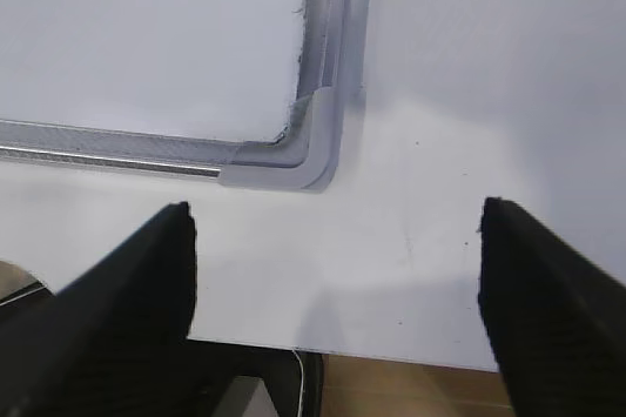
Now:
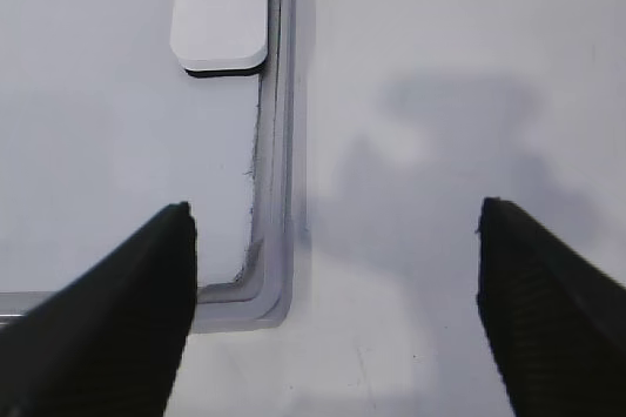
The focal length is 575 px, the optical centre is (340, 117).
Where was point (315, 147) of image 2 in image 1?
out of view
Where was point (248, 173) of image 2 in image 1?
[298, 11]
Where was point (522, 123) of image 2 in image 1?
out of view
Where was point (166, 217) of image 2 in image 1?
on the gripper
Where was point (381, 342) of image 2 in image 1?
[431, 224]
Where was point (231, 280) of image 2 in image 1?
[273, 139]
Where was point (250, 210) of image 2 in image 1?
[298, 59]
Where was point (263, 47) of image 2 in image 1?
out of view
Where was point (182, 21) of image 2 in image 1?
out of view
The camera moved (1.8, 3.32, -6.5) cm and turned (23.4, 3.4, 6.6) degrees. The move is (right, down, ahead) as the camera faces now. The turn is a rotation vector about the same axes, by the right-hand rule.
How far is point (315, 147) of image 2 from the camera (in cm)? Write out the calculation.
In image 1: out of view, so can't triangulate
Depth by eye ≈ 35.9 cm
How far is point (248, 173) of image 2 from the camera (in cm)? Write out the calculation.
In image 1: (298, 11)
Lens distortion: small
With the camera's turn undone = (298, 11) rotated by (-23.4, -3.4, -6.6) degrees = (264, 257)
Parallax in y = 257 - 173 = 84 px
Pixels from centre = 257 - 117 = 140 px
Depth = (focal length * move down - pixels from centre * move ahead) / parallax = (575 * 3.32 - 140 * (-6.5)) / 84 = (1909 - (-910)) / 84 = 2819 / 84 = 33.6 cm
